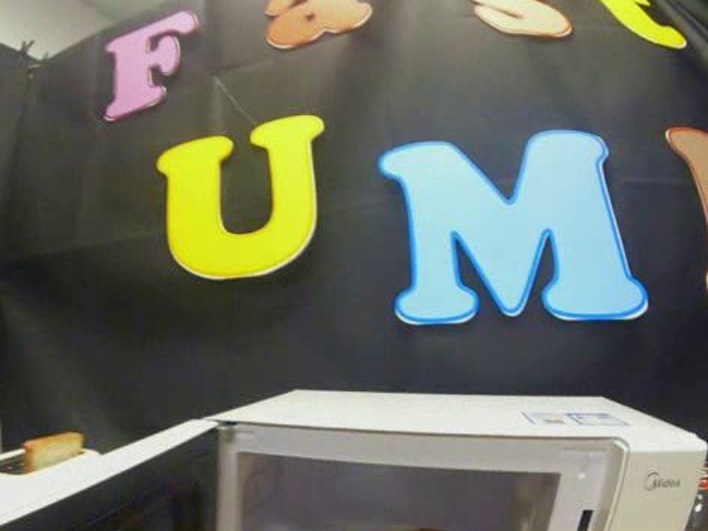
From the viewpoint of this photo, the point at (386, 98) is 766 millimetres away.
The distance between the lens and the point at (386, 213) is 704 millimetres.
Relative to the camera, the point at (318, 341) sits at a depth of 682 millimetres.
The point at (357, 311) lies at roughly 679 millimetres from the camera.
